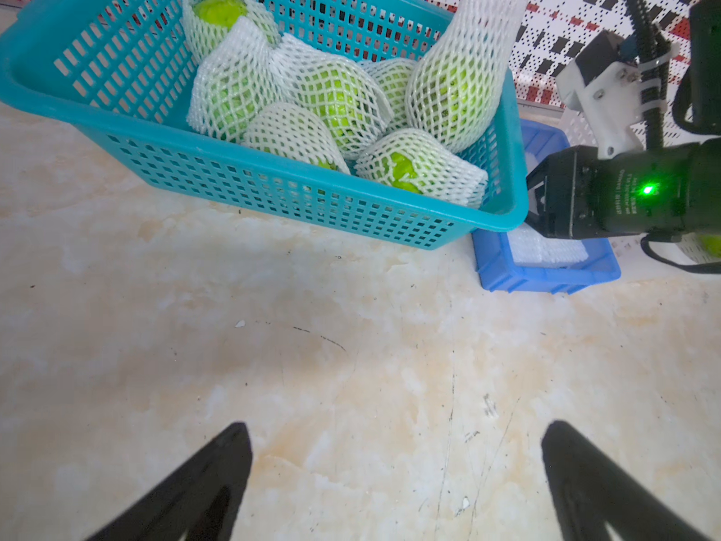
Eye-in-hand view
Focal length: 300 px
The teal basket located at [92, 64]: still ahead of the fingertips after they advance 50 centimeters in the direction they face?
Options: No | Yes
No

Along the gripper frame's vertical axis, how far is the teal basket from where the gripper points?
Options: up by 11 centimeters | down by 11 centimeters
up by 11 centimeters

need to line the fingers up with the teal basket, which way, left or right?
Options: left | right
left

